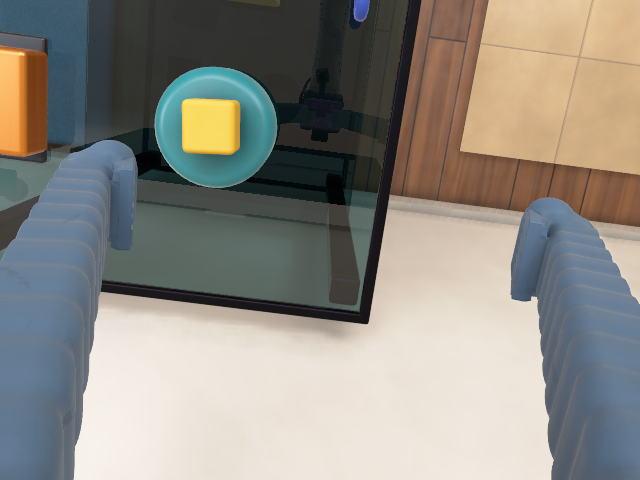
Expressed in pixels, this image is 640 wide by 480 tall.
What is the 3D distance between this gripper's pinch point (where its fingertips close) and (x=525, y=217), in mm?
97

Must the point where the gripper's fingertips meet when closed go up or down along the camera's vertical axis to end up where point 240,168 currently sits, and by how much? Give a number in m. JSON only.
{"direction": "up", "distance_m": 0.053}

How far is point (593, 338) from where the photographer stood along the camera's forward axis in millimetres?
144

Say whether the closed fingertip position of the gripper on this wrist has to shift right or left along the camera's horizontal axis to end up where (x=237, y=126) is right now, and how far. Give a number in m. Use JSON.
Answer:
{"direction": "left", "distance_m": 0.075}

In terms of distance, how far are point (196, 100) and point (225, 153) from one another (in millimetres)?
49

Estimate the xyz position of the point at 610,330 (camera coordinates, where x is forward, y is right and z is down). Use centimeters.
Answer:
(15.2, 7.5, 2.3)

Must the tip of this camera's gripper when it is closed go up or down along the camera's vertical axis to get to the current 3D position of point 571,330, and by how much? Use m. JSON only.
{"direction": "down", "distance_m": 0.037}

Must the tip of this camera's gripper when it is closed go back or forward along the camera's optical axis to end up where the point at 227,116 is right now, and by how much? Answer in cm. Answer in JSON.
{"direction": "forward", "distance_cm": 18.9}

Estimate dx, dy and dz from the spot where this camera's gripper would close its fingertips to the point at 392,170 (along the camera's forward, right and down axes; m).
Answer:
(0.285, 0.068, -0.056)

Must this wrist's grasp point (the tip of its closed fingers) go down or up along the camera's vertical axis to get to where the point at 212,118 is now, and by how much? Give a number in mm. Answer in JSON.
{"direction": "up", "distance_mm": 88}

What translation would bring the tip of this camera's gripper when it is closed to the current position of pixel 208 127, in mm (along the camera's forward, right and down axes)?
(192, -97, -81)

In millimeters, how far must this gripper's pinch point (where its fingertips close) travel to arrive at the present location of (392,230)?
902

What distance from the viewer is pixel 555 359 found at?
165 millimetres

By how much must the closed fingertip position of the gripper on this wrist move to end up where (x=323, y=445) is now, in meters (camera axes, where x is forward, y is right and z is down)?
(0.163, -0.001, 0.175)

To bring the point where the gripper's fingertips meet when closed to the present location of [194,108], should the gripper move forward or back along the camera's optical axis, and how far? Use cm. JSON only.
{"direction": "forward", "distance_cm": 18.8}

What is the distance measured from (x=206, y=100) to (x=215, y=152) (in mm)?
43

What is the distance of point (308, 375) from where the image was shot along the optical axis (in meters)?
0.572

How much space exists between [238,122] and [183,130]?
4.9cm

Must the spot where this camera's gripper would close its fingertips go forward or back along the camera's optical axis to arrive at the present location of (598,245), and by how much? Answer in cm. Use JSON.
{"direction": "back", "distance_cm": 6.0}

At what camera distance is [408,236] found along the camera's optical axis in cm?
116.3
